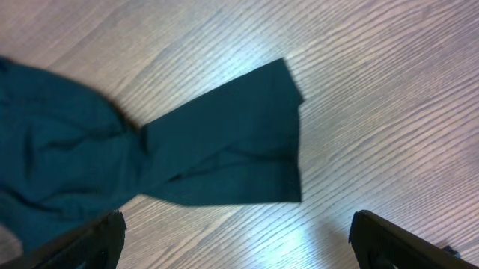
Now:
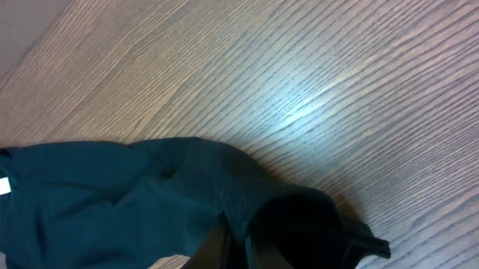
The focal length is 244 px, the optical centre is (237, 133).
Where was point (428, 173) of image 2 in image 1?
[342, 125]
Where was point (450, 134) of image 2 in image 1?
[357, 100]
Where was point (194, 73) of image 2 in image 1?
[175, 41]
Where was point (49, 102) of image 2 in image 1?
[21, 56]
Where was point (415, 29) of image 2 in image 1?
[343, 24]
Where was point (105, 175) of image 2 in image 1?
[90, 126]
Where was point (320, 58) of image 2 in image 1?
[278, 38]
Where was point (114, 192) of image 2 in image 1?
[99, 141]
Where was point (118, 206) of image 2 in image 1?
[104, 153]
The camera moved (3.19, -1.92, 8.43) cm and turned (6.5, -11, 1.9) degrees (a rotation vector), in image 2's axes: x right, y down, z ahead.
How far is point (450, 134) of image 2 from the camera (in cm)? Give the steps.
In image 1: (357, 100)
Lens distortion: small
Corrected for the turn = (357, 100) rotated by (-6.5, 11, -1.9) degrees = (419, 120)
Shift in x = 419 - 450 = -31 px
Pixels from centre = 419 - 237 = 182 px
Depth = (focal length * move right - pixels from centre * move ahead) / shift = (244 * 3.19 - 182 * 8.43) / (-31) = (778.36 - 1534.26) / (-31) = -755.9 / (-31) = 24.4 cm
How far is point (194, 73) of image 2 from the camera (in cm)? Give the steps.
In image 1: (175, 41)
Lens distortion: small
Corrected for the turn = (175, 41) rotated by (-6.5, 11, -1.9) degrees = (222, 75)
Shift in x = 222 - 194 = 28 px
Pixels from centre = 222 - 237 = -15 px
Depth = (focal length * move right - pixels from centre * move ahead) / shift = (244 * 3.19 - (-15) * 8.43) / 28 = (778.36 - (-126.45)) / 28 = 904.81 / 28 = 32.3 cm
